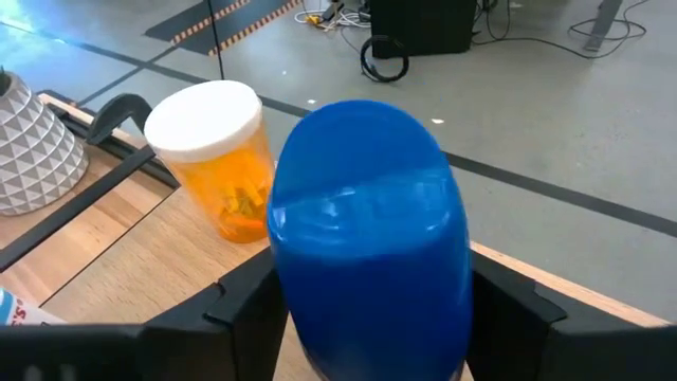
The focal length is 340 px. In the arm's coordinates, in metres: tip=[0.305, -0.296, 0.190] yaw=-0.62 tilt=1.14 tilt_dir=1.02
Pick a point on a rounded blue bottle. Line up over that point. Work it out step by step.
Rounded blue bottle: at (364, 233)
Where the gripper would land: (368, 251)
Gap right in the image ≈ 0.000 m
Gap up in the image ≈ -0.023 m, after correcting for the viewing angle (in raw pixels, the point is above the landing spot)
Image right, in the arm's axes = (cos(yaw), sin(yaw)) = (cos(-0.62), sin(-0.62)) = (0.814, -0.581)
Image up, in the arm's axes = (-sin(yaw), cos(yaw)) = (0.581, 0.814)
Move = gap right · image right + gap up · image up = 0.000 · (0.814, -0.581) + (-0.023) · (0.581, 0.814) = (-0.013, -0.019) m
Target = tip + move = (0.305, -0.296) + (-0.013, -0.019) = (0.292, -0.315) m
Distance to move = √((-0.013)² + (-0.019)²) = 0.023 m
Lined up before the move (within 0.02 m)? 0.023 ≥ 0.02, so no
